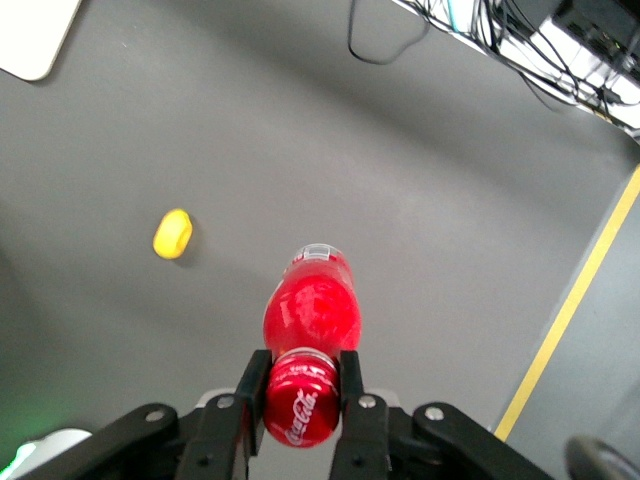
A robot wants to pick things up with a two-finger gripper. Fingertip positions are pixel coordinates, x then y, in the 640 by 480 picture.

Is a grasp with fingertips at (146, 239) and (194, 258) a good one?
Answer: Yes

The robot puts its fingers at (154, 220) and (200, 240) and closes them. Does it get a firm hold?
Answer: Yes

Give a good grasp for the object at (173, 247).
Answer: [[157, 225], [195, 242]]

